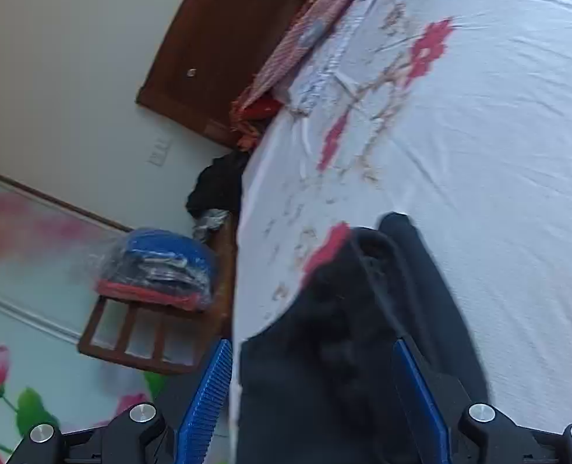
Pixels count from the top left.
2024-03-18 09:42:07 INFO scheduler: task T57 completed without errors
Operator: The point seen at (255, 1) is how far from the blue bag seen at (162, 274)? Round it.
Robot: Straight line: 4 ft.
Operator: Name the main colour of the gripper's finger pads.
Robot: The gripper's finger pads are blue.
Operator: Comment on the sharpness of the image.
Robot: Somewhat soft and blurry.
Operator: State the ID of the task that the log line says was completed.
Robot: The completed task was T57.
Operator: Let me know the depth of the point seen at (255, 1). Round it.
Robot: Its depth is about 5 ft.
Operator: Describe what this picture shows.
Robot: A tilted view of a bedroom shows a dark garment lying on a floral bed sheet, with a wooden piece of furniture holding a plastic-wrapped bundle beside it and gripper fingers at the bottom edge.
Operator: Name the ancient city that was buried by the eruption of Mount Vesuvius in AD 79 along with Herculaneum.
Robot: Pompeii
